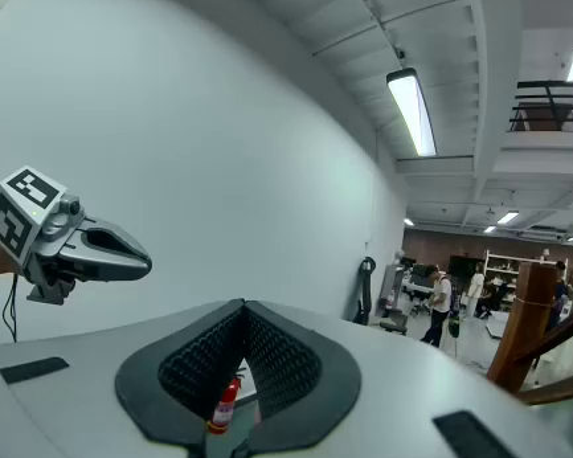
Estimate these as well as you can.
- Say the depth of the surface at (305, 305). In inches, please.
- 57.6 in.
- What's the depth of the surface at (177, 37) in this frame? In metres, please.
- 0.532 m.
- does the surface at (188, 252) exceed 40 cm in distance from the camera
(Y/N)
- Y.
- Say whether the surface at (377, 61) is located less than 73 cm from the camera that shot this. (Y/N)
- N.
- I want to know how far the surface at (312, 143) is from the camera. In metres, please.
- 1.265 m.
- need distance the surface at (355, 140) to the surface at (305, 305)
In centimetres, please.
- 145.7 cm.
